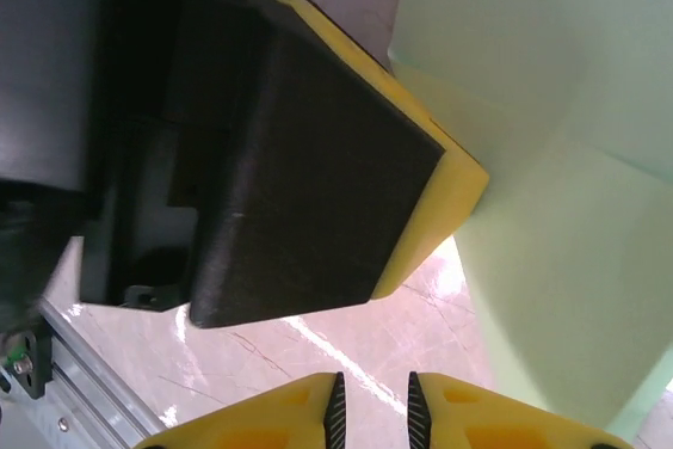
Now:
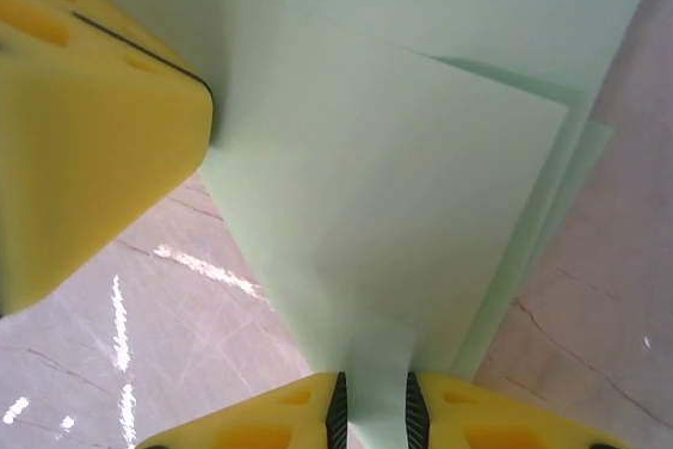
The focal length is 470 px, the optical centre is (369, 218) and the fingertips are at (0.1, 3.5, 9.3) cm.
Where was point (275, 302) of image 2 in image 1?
[480, 329]
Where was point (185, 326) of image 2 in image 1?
[391, 336]
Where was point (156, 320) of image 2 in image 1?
[366, 328]
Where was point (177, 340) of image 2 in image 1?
[379, 346]
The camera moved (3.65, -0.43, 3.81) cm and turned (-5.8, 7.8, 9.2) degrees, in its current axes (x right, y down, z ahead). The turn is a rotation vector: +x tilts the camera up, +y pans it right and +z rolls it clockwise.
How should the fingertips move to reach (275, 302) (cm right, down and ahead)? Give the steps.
Match in image 1: (480, 329)
Lens distortion: small
Corrected for the turn = (480, 329) rotated by (5.8, -7.8, -9.2) degrees = (425, 265)
Parallax in x = 425 - 275 = 150 px
Pixels from centre = 425 - 369 = 56 px
Depth = (focal length · move right - pixels from centre · move ahead) / parallax = (470 · 3.65 - 56 · 3.81) / 150 = (1715.5 - 213.36) / 150 = 1502.14 / 150 = 10.0 cm
Right of the camera = (x - centre x) · depth / focal length = (275 - 369) · 10.0 / 470 = -2.0 cm
Down from the camera = (y - centre y) · depth / focal length = (302 - 218) · 10.0 / 470 = 1.8 cm
From the fingertips = (right, down, depth) - fingertips = (-2.0, 1.8, 10.0) - (0.1, 3.5, 9.3) = (-2.1, -1.7, 0.7) cm
Is that point where the fingertips would close? maybe
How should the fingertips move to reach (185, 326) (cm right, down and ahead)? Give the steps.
Match in image 1: (391, 336)
Lens distortion: small
Corrected for the turn = (391, 336) rotated by (5.8, -7.8, -9.2) degrees = (342, 287)
Parallax in x = 342 - 185 = 157 px
Pixels from centre = 342 - 369 = -27 px
Depth = (focal length · move right - pixels from centre · move ahead) / parallax = (470 · 3.65 - (-27) · 3.81) / 157 = (1715.5 - (-102.87)) / 157 = 1818.37 / 157 = 11.6 cm
Right of the camera = (x - centre x) · depth / focal length = (185 - 369) · 11.6 / 470 = -4.5 cm
Down from the camera = (y - centre y) · depth / focal length = (326 - 218) · 11.6 / 470 = 2.7 cm
From the fingertips = (right, down, depth) - fingertips = (-4.5, 2.7, 11.6) - (0.1, 3.5, 9.3) = (-4.6, -0.8, 2.3) cm
Is that point where the fingertips would close? no
